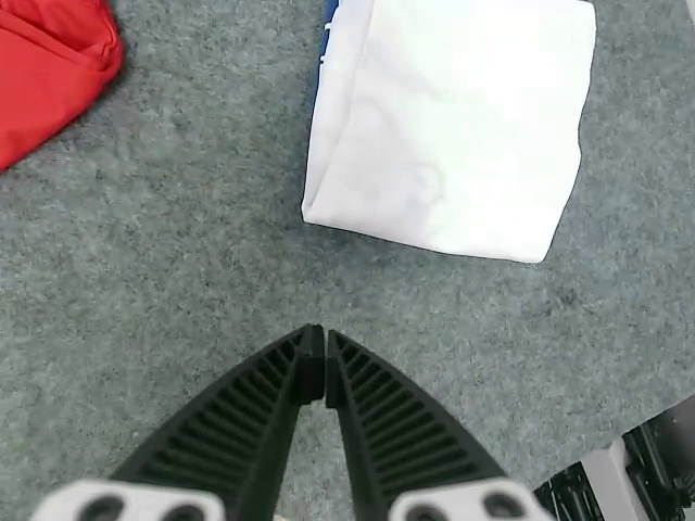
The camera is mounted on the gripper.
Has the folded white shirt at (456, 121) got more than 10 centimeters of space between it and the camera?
yep

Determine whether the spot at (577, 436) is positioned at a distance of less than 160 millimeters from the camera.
nope

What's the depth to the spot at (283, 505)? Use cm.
27.7 centimeters

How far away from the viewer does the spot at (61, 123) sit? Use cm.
26.5 centimeters

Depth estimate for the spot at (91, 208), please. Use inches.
10.7 inches

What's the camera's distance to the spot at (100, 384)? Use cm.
26.6 centimeters

